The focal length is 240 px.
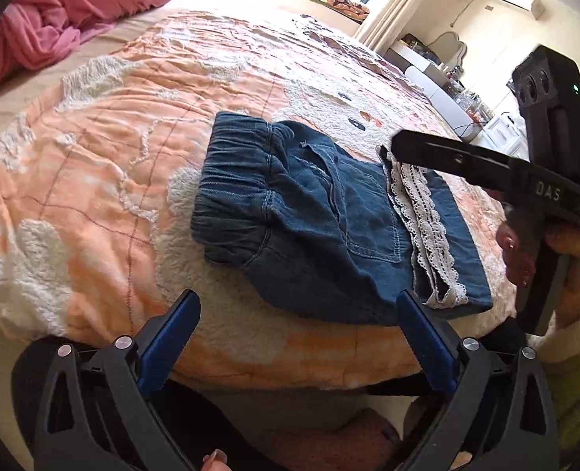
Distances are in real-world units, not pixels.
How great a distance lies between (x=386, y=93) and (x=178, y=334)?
2.660 feet

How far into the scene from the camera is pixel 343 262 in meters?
0.117

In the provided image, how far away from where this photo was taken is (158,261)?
0.408 ft

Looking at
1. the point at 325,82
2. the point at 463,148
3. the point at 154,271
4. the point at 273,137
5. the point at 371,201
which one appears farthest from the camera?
the point at 325,82

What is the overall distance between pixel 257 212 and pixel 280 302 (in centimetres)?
4.7

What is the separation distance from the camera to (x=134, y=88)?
0.197 metres

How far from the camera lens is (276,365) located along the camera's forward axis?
0.140 meters

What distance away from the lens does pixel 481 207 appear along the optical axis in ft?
1.599

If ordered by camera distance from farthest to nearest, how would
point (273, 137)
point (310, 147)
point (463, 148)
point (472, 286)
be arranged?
point (472, 286), point (310, 147), point (273, 137), point (463, 148)

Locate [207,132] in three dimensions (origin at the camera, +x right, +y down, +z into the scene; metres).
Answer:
(-0.077, -0.095, 0.201)

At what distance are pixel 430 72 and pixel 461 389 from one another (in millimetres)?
2608

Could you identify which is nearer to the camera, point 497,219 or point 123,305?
point 123,305

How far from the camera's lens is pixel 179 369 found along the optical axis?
117mm

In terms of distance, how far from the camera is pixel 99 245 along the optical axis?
0.111 meters

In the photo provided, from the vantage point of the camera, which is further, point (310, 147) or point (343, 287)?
point (310, 147)

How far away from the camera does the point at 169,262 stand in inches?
5.01

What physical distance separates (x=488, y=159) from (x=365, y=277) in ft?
0.289

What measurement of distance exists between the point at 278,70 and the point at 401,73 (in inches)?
44.86

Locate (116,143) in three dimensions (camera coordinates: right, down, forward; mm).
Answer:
(-141, -72, 149)

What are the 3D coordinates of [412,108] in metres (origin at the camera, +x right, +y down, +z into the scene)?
(0.411, -0.425, 0.658)

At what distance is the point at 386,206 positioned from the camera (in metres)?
0.221

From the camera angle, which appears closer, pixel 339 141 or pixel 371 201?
pixel 371 201

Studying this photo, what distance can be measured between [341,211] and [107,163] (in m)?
0.172
